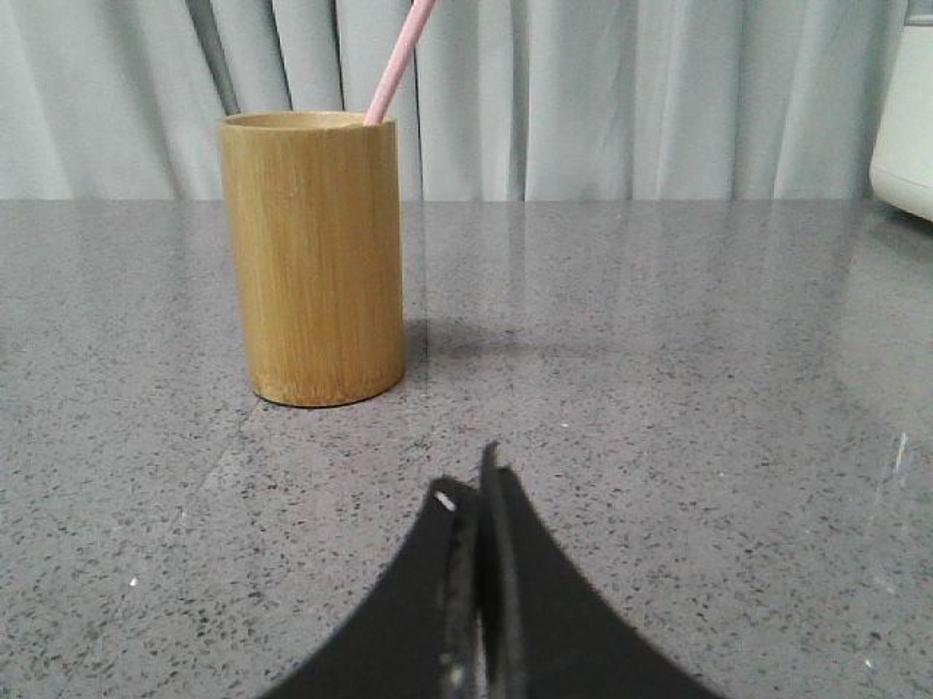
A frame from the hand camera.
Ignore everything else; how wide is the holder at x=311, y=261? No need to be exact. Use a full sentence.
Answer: The true width of the holder at x=311, y=261 is 8 cm.
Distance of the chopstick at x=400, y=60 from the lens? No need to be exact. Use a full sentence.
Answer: The chopstick at x=400, y=60 is at a depth of 31 cm.
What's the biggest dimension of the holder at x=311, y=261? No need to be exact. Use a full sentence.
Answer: The longest side of the holder at x=311, y=261 is approximately 15 cm.
